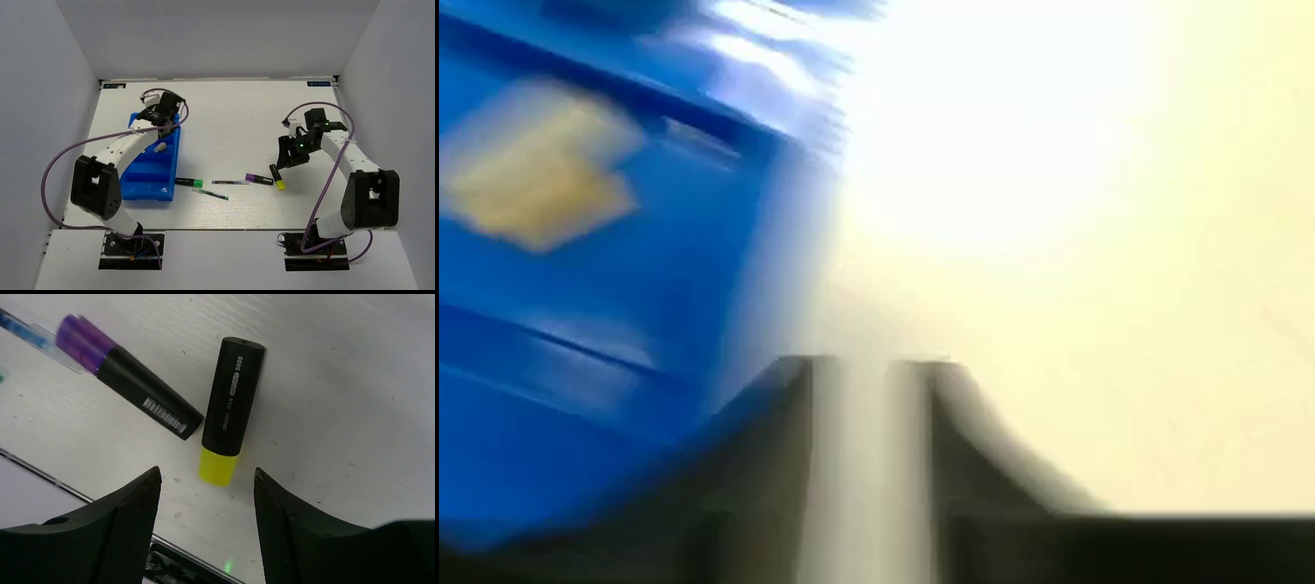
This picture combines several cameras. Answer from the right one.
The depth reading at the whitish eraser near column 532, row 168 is 25.2 cm.
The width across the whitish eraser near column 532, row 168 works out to 4.5 cm.
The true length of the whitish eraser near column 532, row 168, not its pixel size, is 6.5 cm.
